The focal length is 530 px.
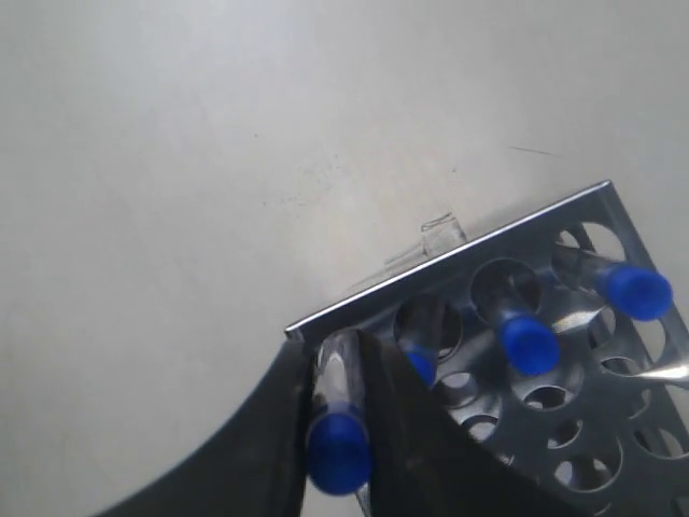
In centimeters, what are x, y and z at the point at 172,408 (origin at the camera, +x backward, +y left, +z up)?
(-25.5, 8.1, -8.2)

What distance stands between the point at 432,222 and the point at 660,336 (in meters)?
0.108

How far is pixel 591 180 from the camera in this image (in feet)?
0.789

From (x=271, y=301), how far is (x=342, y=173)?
0.069 metres

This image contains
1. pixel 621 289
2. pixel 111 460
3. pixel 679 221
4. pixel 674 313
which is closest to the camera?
pixel 621 289

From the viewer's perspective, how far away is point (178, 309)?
25.7cm

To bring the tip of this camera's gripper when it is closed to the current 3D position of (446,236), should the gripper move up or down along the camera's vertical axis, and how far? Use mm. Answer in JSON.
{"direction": "up", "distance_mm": 32}

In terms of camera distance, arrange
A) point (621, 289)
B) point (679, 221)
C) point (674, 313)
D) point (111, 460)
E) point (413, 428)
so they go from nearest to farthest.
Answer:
point (413, 428) → point (621, 289) → point (674, 313) → point (679, 221) → point (111, 460)

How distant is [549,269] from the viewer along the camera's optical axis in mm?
158

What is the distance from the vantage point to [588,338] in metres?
0.157

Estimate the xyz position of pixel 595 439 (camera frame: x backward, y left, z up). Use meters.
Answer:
(-0.157, -0.074, -0.060)

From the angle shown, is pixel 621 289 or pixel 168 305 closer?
pixel 621 289

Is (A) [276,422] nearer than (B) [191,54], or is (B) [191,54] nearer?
(A) [276,422]

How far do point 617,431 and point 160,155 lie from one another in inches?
8.71

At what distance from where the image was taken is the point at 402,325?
0.162 m

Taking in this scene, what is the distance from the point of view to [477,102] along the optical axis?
0.809 feet

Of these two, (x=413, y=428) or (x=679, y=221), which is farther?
(x=679, y=221)

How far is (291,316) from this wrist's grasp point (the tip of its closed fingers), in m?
0.133

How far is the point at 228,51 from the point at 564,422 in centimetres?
21.5

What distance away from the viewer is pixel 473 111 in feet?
0.809

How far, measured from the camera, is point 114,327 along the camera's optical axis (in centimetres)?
26.0

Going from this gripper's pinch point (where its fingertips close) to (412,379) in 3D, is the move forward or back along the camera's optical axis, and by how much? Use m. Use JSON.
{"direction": "back", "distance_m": 0.023}

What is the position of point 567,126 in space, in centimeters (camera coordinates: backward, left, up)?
(-24.2, -10.2, 5.0)

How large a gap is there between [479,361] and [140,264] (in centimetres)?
17.4

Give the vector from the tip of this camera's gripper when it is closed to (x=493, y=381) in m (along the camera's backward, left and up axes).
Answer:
(-0.039, -0.046, -0.012)

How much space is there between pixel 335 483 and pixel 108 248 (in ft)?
0.664

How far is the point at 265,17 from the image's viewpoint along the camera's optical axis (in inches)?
10.19
